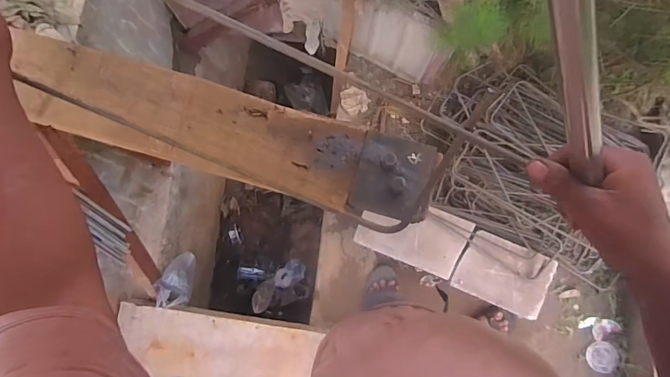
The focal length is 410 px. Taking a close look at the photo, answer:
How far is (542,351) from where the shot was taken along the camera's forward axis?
1249 mm

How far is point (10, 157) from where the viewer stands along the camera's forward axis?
0.374 meters

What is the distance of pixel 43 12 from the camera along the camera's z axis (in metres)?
1.010

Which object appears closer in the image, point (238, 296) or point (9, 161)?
point (9, 161)

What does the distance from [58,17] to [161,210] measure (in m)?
0.646

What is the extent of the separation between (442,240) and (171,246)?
922 mm

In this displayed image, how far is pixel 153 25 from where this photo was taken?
1.323 metres

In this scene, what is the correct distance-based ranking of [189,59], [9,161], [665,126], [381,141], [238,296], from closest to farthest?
1. [9,161]
2. [381,141]
3. [665,126]
4. [189,59]
5. [238,296]

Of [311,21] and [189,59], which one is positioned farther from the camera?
[189,59]

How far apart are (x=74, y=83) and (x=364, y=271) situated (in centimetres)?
99.9

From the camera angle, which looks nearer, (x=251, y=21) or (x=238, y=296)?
(x=251, y=21)

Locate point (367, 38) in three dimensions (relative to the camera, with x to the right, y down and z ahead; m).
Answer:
(0.100, -0.457, 1.246)

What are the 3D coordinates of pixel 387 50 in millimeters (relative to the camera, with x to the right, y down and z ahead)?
(161, -421, 1251)

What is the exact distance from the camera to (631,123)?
1.145m

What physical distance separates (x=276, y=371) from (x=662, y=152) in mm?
1272

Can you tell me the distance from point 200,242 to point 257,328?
0.541m

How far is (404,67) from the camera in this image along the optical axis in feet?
4.260

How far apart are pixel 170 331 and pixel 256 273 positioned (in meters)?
0.592

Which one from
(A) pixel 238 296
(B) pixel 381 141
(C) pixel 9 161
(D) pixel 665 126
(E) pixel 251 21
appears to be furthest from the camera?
(A) pixel 238 296

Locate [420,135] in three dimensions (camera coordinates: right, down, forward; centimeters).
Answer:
(28.6, -17.7, 137.3)

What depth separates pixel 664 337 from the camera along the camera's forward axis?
0.324m

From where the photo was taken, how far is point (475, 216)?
1.299 meters

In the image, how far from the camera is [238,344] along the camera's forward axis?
4.108 feet
